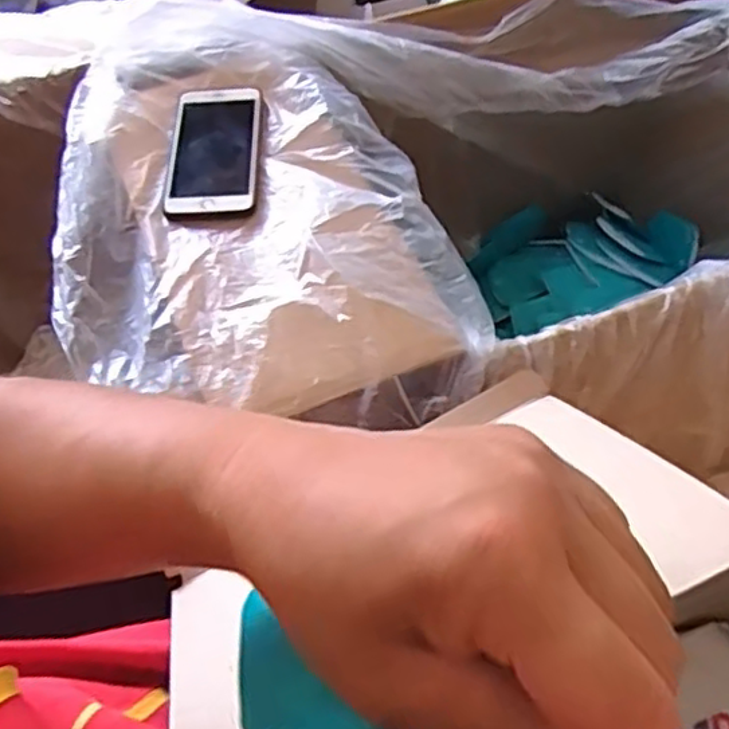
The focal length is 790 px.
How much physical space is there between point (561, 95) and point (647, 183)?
1.203 feet

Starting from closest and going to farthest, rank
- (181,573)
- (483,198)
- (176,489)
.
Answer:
(176,489) < (181,573) < (483,198)

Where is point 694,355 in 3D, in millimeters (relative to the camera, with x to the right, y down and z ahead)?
(256, -13, 649)

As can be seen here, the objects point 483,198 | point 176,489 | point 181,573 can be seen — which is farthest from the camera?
point 483,198

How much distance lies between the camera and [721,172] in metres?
1.026

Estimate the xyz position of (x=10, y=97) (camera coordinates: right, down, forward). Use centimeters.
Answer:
(-36.3, -27.5, 74.8)

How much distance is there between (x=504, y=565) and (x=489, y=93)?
0.759 meters

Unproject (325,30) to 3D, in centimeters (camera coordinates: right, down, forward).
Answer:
(-4.2, -34.0, 76.1)

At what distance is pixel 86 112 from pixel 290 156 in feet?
0.610

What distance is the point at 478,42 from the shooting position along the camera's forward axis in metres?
0.837

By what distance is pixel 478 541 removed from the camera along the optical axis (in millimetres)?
175

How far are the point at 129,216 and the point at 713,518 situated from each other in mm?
499

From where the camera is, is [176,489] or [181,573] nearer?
[176,489]

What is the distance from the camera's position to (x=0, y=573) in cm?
29.6

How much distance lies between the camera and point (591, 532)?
0.199 m

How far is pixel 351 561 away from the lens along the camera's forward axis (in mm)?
188

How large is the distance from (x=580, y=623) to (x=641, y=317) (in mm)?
495

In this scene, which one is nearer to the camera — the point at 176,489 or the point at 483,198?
the point at 176,489

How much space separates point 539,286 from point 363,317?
63.8 centimetres

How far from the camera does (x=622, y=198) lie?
1186 mm

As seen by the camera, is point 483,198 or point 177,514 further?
point 483,198

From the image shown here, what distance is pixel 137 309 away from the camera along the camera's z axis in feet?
1.963

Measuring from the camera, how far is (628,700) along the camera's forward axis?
16.8cm
